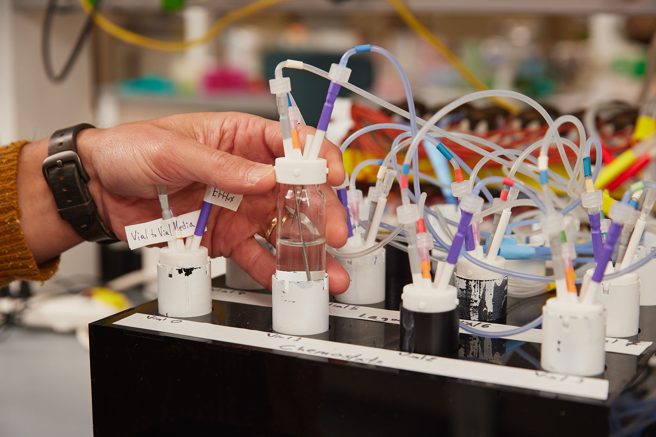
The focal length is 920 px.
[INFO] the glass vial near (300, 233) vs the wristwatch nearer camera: glass vial
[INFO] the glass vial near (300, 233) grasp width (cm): 2.4
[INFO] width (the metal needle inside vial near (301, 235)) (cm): 0.2
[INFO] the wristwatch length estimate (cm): 7.1
